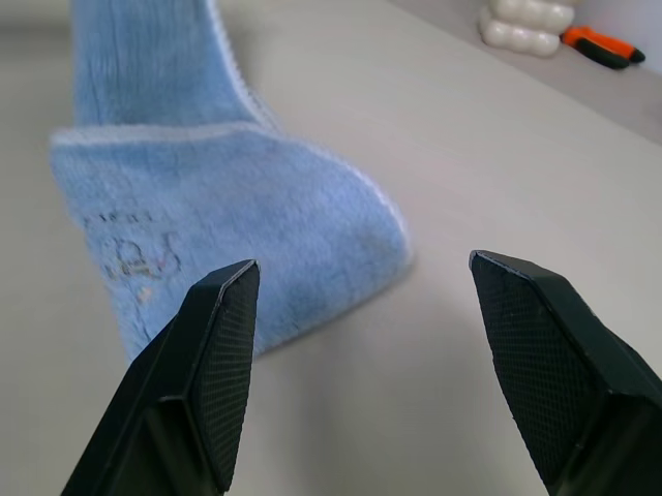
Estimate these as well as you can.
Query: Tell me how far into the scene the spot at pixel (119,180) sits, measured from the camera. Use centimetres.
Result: approx. 19.0 cm
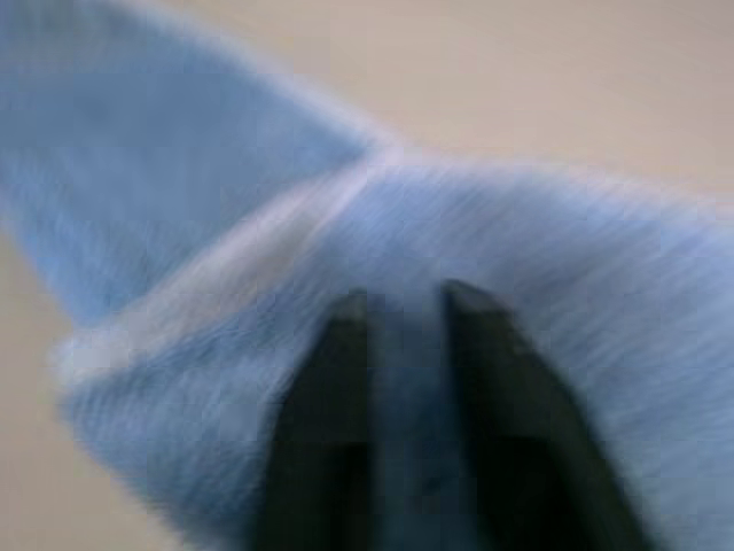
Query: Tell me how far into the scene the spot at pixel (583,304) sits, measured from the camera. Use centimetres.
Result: approx. 9.6 cm
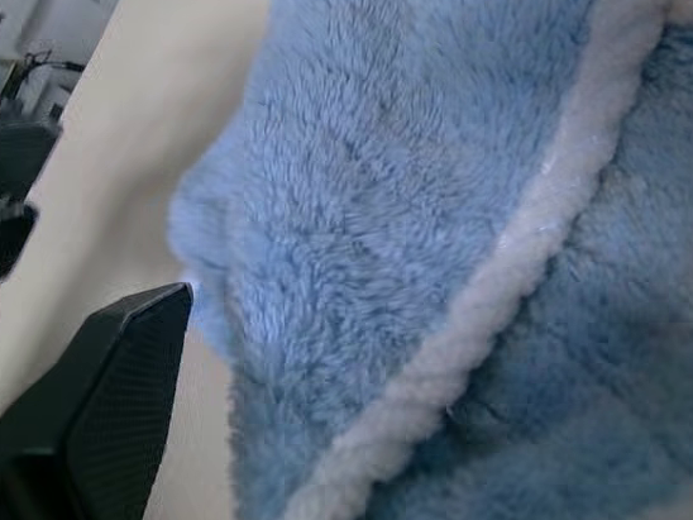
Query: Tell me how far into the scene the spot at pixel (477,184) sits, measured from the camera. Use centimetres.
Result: approx. 8.1 cm
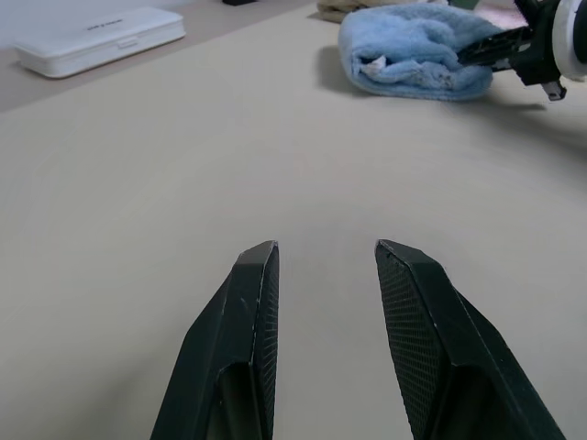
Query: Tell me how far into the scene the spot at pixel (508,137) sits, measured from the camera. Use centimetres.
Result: approx. 28.7 cm
